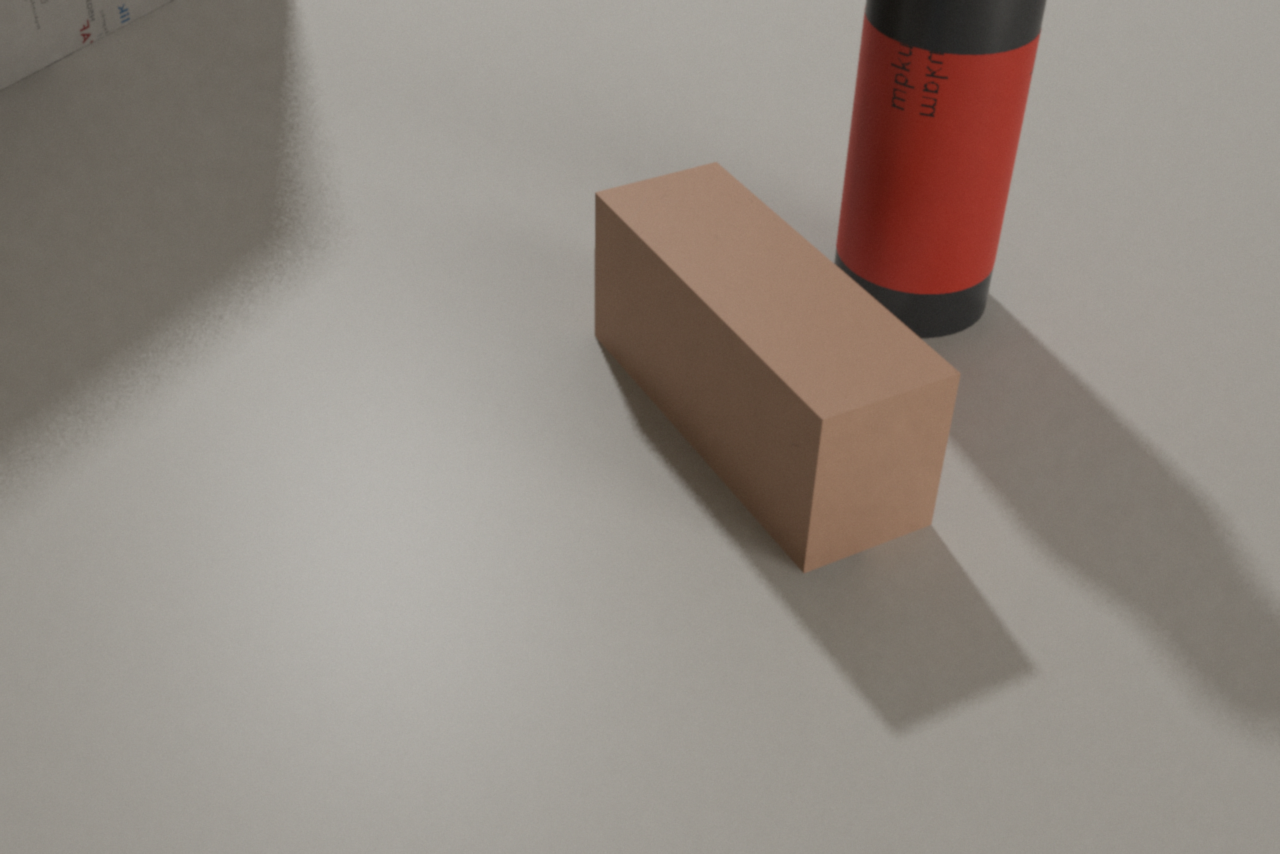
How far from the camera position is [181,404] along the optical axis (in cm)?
39.8

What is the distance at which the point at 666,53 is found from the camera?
569mm

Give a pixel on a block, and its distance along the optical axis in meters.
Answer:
(772, 363), 0.341 meters

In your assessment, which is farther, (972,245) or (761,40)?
(761,40)

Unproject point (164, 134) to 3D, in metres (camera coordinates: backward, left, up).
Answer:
(-0.511, 0.159, 0.098)

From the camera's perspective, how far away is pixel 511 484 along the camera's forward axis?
0.376m

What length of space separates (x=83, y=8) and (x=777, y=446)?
0.349 metres

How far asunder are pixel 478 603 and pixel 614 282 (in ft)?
0.336

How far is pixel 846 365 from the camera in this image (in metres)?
0.341

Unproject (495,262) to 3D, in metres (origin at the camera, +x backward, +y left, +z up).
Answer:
(-0.454, 0.043, 0.049)

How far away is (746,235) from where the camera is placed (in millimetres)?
383

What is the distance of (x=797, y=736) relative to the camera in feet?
1.038

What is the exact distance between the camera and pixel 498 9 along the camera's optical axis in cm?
59.6

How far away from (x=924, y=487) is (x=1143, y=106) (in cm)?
25.2

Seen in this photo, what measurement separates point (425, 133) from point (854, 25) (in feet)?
0.598

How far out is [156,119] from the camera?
0.519 m

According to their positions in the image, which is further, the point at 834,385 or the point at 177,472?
the point at 177,472

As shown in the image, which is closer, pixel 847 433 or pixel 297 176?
pixel 847 433
